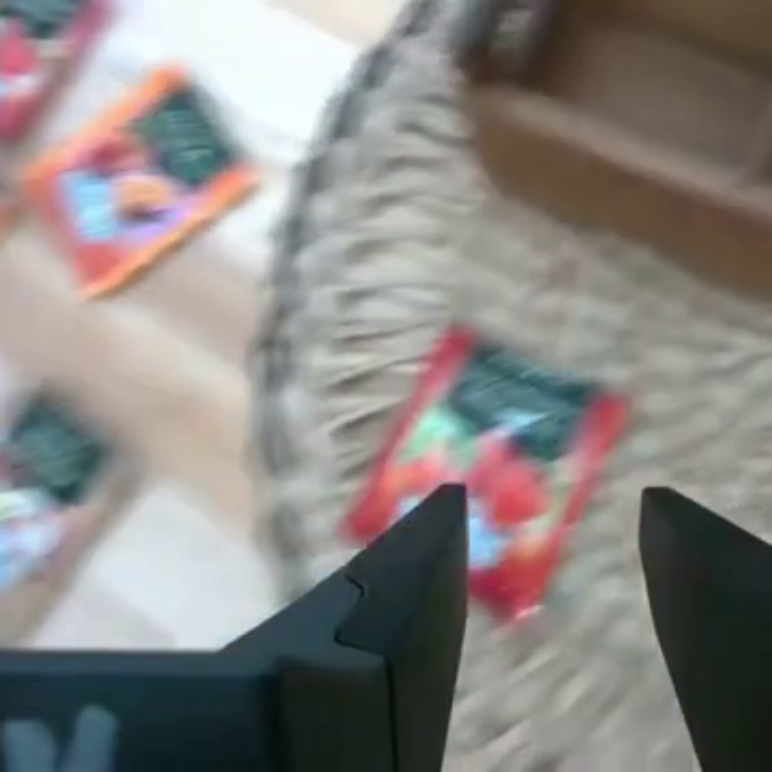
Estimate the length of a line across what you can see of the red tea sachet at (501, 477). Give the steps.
Physical span ≈ 6.6 cm
Edges: (394, 426), (580, 515)
Apparent span = √((580 - 394)² + (515 - 426)²) = 206 px
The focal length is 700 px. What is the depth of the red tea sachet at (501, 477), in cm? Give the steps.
Distance from the camera = focal length · physical span / apparent span = 700 · 6.6 / 206 = 22.4 cm
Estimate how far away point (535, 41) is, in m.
0.21
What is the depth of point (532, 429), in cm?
22.0
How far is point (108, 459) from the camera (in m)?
0.25
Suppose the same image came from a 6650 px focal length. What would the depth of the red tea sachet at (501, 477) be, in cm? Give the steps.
Distance from the camera = focal length · physical span / apparent span = 6650 · 6.6 / 206 = 213.1 cm
